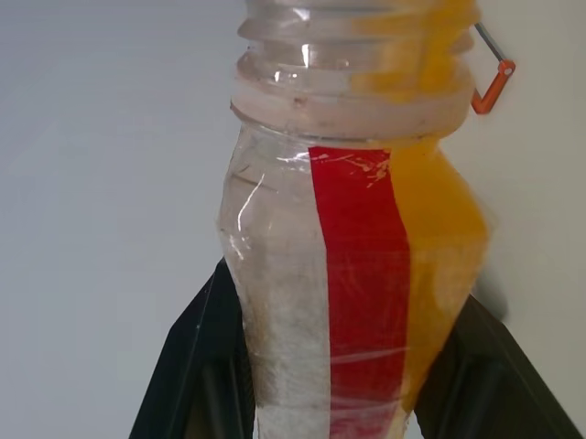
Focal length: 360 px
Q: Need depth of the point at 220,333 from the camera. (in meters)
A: 0.063
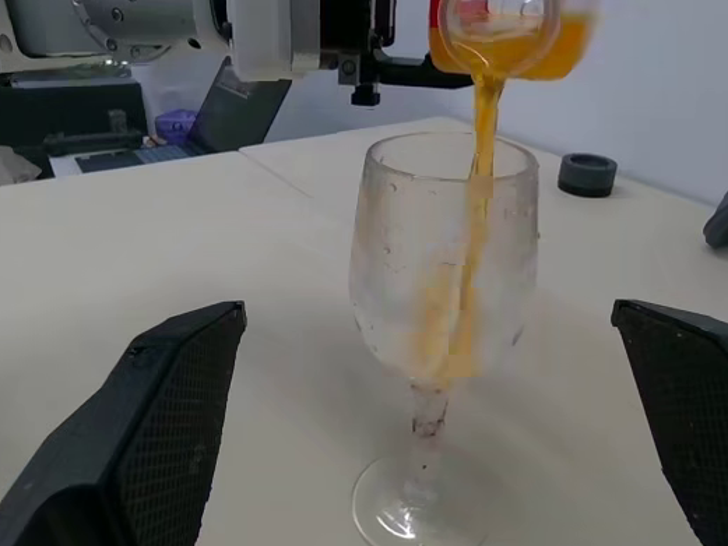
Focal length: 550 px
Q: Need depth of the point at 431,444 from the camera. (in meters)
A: 0.245
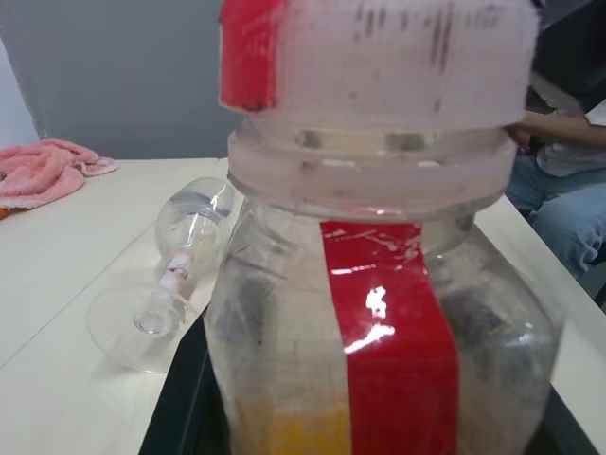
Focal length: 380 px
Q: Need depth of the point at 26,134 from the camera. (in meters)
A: 0.727
